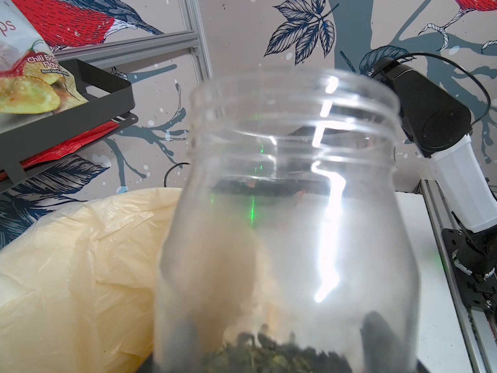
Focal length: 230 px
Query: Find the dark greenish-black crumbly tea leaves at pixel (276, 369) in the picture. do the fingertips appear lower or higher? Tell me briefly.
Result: The fingertips are higher in the picture.
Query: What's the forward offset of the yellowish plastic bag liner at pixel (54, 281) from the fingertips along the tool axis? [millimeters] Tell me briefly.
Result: Around 116 millimeters to go.
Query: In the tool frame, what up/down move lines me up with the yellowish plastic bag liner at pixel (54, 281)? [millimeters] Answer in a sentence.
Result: The up/down offset of the yellowish plastic bag liner at pixel (54, 281) from the tool axis, in the gripper frame, is 94 millimeters down.
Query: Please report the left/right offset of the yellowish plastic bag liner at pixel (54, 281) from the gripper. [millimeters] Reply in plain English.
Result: 230 millimeters to the left to line up with the yellowish plastic bag liner at pixel (54, 281).
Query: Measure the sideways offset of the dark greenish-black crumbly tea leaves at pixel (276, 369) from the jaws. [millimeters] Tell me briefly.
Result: Close to 1 millimeter to the right.
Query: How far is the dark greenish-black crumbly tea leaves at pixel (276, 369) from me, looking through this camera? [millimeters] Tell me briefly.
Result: About 68 millimeters.
